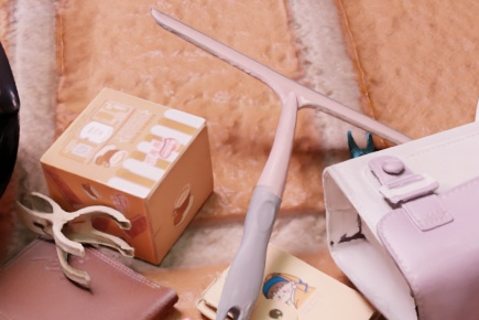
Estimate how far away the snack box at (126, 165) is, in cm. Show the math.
Opposite edges: (71, 122), (200, 209)
True span ≈ 12.1 cm
Apparent span = √((200 - 71)² + (209 - 122)²) = 156 px
Focal length ≈ 1010 px
Depth = focal length · true span / apparent span = 1010 · 12.1 / 156 = 78.3 cm
